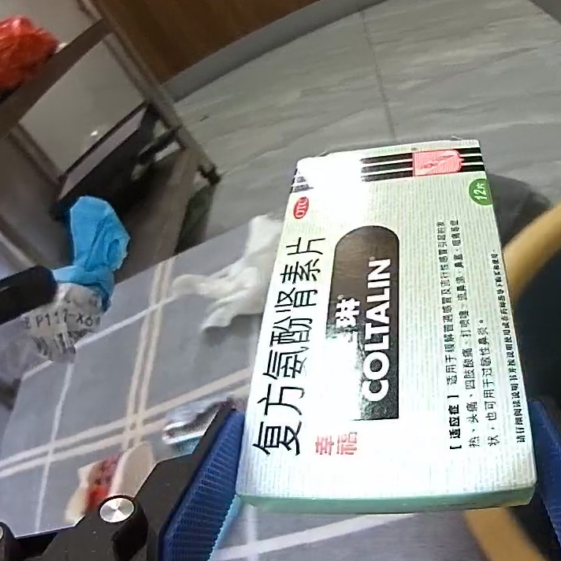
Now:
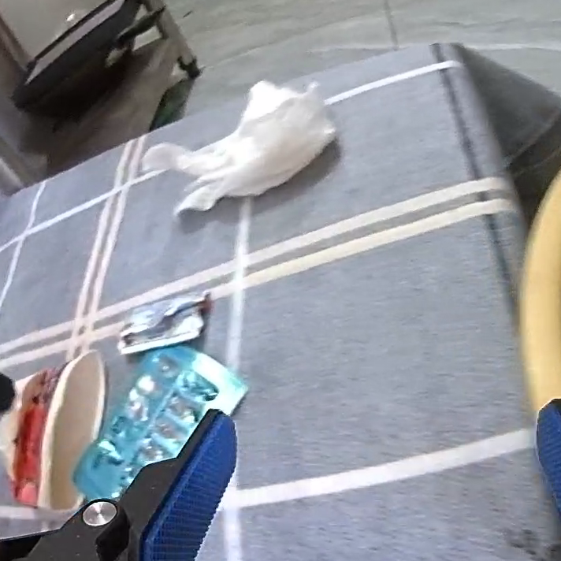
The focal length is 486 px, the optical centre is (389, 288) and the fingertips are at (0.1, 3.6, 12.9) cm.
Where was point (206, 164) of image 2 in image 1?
[221, 289]
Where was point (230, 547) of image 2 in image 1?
out of view
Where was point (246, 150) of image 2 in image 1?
[251, 276]
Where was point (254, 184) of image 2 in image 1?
[261, 304]
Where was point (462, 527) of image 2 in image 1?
[415, 560]
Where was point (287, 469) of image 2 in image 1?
[293, 523]
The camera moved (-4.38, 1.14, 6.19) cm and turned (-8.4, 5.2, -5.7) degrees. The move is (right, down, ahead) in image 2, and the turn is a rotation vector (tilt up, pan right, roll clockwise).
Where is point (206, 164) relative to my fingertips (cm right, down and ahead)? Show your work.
Same point in image 1: (221, 289)
Lens distortion: too large to triangulate
Depth by eye ≈ 27.7 cm
Right of the camera ≈ -11.3 cm
Down from the camera ≈ -7.6 cm
Offset = (right, down, depth) − fingertips = (-11.3, -7.6, 27.7) − (0.1, 3.6, 12.9) = (-11.4, -11.2, 14.8) cm
Between the fingers? no
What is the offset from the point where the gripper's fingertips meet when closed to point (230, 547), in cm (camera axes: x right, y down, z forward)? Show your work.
Same point in image 1: out of view, so can't triangulate
Depth by eye ≈ 17.2 cm
Right of the camera ≈ -6.6 cm
Down from the camera ≈ 10.7 cm
Offset = (right, down, depth) − fingertips = (-6.6, 10.7, 17.2) − (0.1, 3.6, 12.9) = (-6.7, 7.1, 4.3) cm
Between the fingers? no
